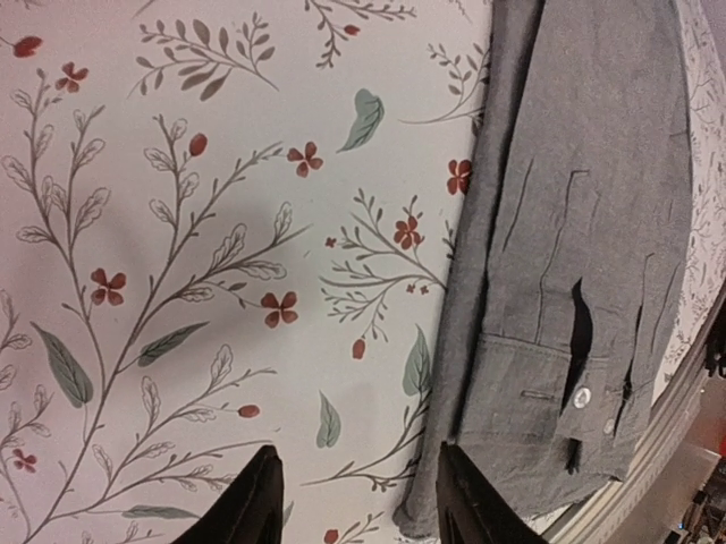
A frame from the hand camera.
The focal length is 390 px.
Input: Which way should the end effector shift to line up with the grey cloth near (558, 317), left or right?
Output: I'm going with right.
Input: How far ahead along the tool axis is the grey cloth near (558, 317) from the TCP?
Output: 3.3 in in the pointing direction.
